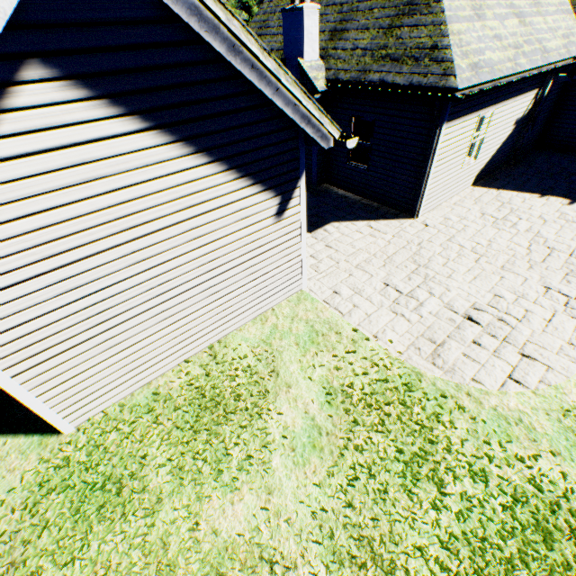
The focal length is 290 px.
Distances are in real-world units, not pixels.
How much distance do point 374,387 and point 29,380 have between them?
16.8ft

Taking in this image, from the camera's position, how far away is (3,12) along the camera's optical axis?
2.01 meters

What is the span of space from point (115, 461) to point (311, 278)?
16.9 ft

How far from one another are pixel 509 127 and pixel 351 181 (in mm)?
6014

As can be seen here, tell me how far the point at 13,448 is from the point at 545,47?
56.8 feet

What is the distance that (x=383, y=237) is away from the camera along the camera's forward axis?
8.47m

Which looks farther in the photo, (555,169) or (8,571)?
(555,169)

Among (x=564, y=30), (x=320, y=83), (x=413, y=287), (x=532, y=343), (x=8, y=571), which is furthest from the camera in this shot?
(x=564, y=30)

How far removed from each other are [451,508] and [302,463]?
1938 millimetres

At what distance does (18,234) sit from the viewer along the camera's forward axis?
3.05 meters

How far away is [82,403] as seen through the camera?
4.57 metres

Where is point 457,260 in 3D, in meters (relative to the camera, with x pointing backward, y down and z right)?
(-7.46, -0.71, 4.40)

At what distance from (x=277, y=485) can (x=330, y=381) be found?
5.91 ft

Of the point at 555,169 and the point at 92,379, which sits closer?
the point at 92,379

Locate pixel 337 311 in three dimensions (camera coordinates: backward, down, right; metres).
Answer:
(-6.33, 0.52, 1.08)

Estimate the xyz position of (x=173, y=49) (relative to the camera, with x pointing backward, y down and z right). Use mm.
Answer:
(-3125, -2593, -1245)

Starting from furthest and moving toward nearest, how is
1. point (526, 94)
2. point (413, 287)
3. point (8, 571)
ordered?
point (526, 94) → point (413, 287) → point (8, 571)

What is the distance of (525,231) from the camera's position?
8.30 metres

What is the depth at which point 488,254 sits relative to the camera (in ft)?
24.9

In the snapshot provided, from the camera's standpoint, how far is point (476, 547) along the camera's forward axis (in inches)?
132

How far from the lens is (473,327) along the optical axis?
19.1ft

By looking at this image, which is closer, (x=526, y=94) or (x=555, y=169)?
(x=526, y=94)

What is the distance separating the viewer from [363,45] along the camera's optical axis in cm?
868
